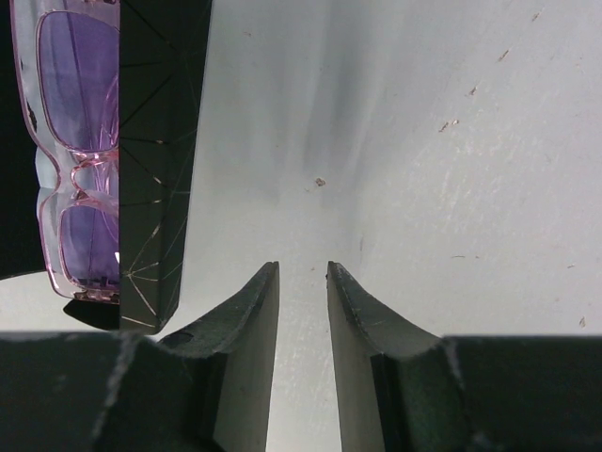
What distance separates point (72, 119) from the camera? Reply in plain English. I'd estimate 14.4 cm.
From this vantage point, how far off is point (582, 184)? Reply in plain English. Depth: 14.7 cm.
What's the straight distance from point (104, 316) over to point (566, 267)? Reply in plain English. Close to 22.7 cm.
Checking: how far is point (566, 267) from my camera right now? Reply in plain English. Its depth is about 16.4 cm.
Estimate the camera's range to point (199, 244). Reply in plain English. I'd estimate 19.2 cm.
